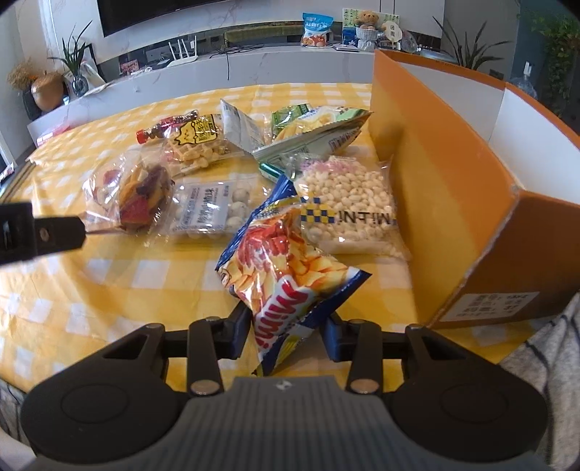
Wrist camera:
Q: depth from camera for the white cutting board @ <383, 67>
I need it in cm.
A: Not in the image
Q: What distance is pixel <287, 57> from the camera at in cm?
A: ~132.1 centimeters
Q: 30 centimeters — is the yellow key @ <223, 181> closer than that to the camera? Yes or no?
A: Not found
